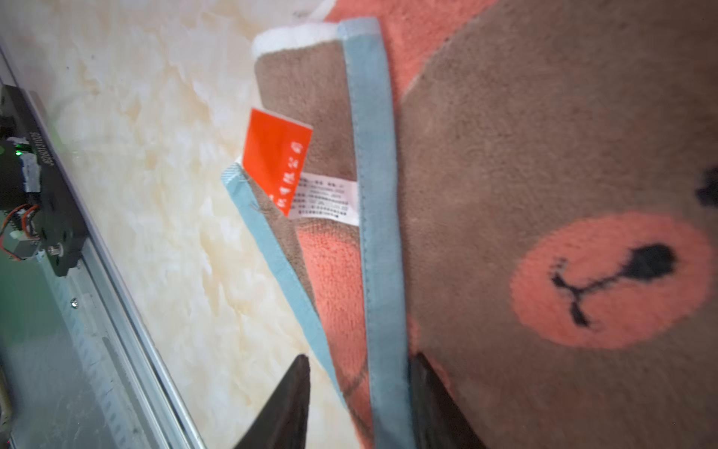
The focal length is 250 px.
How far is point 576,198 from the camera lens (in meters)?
0.071

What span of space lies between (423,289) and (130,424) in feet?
0.960

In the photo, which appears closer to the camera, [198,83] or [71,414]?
[198,83]

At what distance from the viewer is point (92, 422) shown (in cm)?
25.6

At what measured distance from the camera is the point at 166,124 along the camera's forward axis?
163 mm

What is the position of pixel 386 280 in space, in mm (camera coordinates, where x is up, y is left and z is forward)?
(-19, -11, 90)

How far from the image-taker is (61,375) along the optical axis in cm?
28.5

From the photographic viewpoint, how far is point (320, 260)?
0.319 ft

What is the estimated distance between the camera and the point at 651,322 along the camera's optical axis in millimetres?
67

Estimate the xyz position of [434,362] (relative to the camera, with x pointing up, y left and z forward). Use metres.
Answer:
(-0.048, -0.029, 0.094)

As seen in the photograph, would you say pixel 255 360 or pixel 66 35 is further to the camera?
pixel 66 35

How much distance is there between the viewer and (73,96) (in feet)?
0.718

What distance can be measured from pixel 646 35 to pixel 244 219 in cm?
15.4

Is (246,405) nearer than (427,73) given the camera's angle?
No

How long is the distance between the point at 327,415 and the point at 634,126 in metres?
0.155

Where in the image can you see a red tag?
[276,155]

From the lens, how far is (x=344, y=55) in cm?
8.0

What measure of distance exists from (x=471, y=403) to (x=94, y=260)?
12.21 inches
